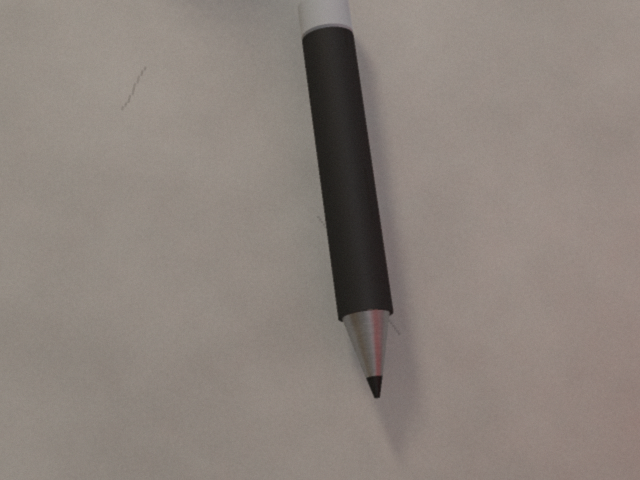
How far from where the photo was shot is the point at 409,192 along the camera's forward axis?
0.341m

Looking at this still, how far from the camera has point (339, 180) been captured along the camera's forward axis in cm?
32.4

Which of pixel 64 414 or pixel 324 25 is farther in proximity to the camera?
pixel 324 25

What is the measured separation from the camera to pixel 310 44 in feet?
1.107

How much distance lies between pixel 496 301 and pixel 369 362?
4.4cm

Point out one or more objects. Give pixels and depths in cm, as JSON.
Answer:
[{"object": "marker", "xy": [347, 181], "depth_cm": 32.4}]

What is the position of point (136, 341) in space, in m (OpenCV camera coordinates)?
(-0.050, 0.028, 0.321)

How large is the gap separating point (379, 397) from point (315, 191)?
63 mm

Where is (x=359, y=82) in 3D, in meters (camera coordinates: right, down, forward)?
(0.011, -0.045, 0.337)

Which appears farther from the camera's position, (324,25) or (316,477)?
(324,25)

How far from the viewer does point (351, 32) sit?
1.117ft

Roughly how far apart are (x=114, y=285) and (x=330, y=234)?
0.061 meters

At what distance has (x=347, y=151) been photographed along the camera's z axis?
32.6cm

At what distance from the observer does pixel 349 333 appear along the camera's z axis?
0.318 m

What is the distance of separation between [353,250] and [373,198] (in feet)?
0.056

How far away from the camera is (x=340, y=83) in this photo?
332 mm

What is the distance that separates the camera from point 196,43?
348 mm
